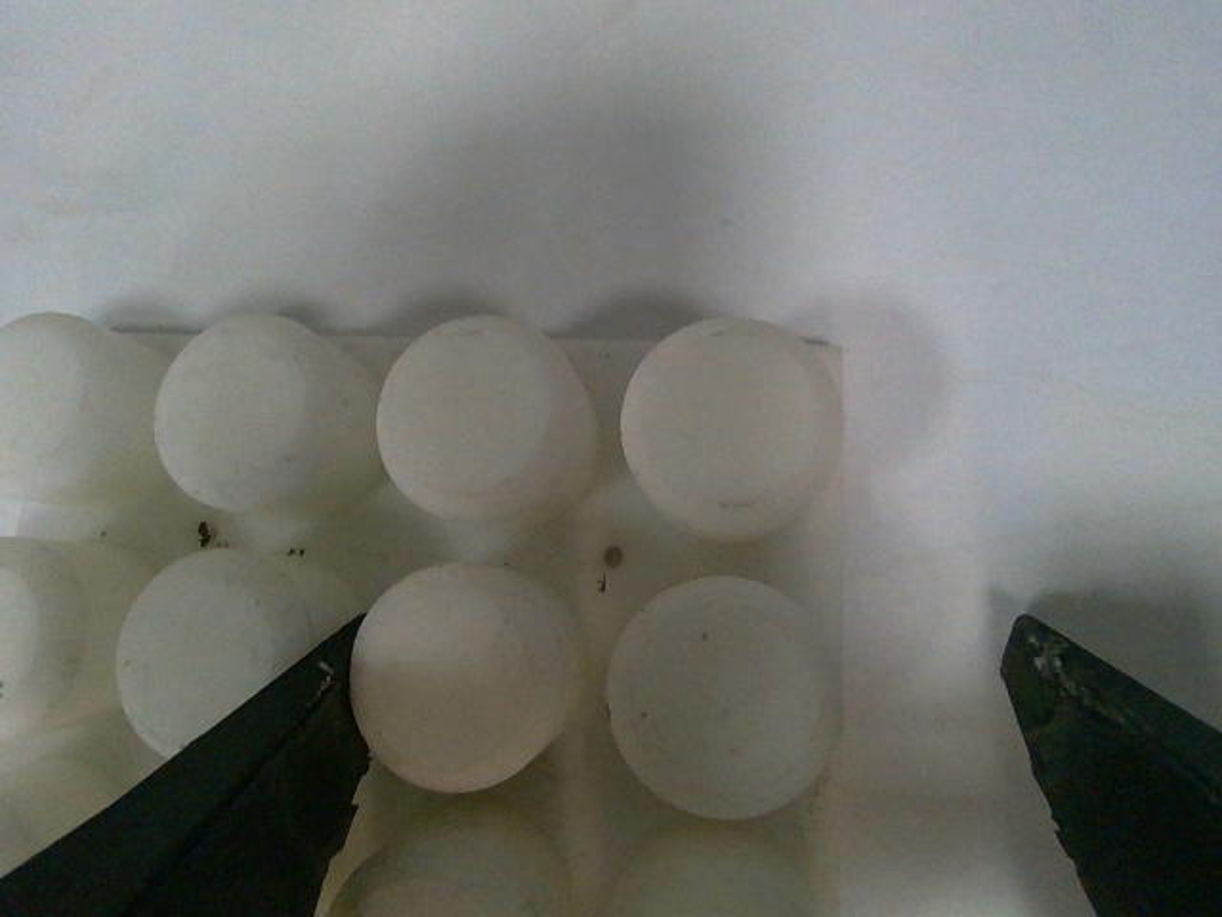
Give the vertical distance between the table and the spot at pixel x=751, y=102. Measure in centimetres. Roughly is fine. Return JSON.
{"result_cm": 0}

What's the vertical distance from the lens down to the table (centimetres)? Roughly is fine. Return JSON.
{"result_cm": 11}

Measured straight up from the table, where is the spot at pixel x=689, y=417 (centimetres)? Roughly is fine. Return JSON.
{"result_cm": 3}

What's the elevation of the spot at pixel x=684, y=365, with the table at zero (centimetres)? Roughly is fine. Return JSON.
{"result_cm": 3}

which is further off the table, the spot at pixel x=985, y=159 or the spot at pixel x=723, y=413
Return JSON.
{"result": "spot at pixel x=723, y=413"}

